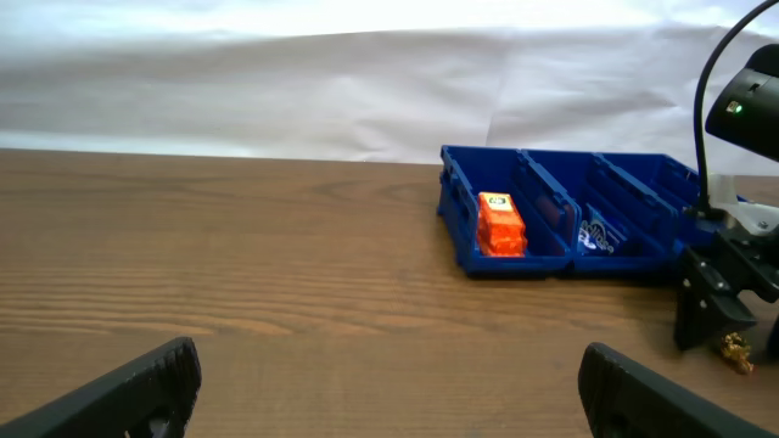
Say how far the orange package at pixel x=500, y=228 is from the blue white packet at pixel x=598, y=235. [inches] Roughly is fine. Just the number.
4
